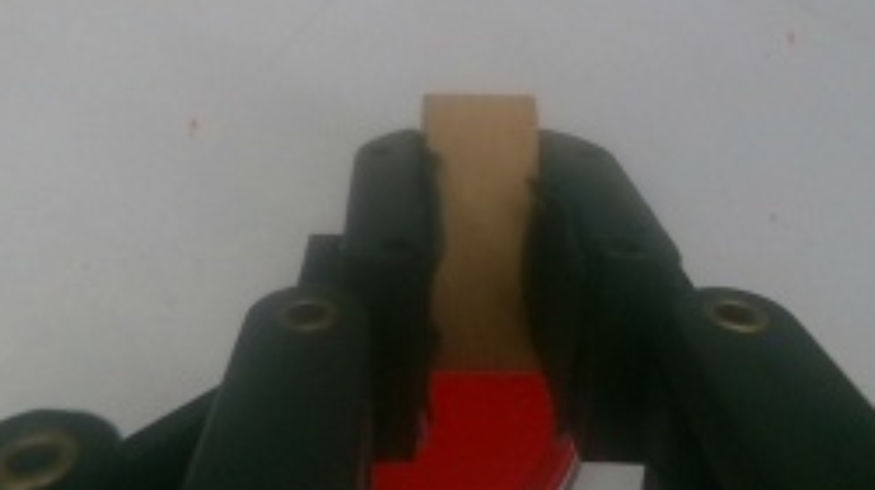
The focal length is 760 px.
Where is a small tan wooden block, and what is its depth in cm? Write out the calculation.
Location: (481, 131)
Opposite edges: (481, 96), (481, 369)
Apparent size = 369 - 96 = 273 px
True size: about 3.9 cm
Distance from the camera = focal length * true size / apparent size = 760 * 3.9 / 273 = 10.9 cm
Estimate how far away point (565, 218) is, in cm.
8.8
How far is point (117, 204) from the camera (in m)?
0.211
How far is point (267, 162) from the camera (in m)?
0.221
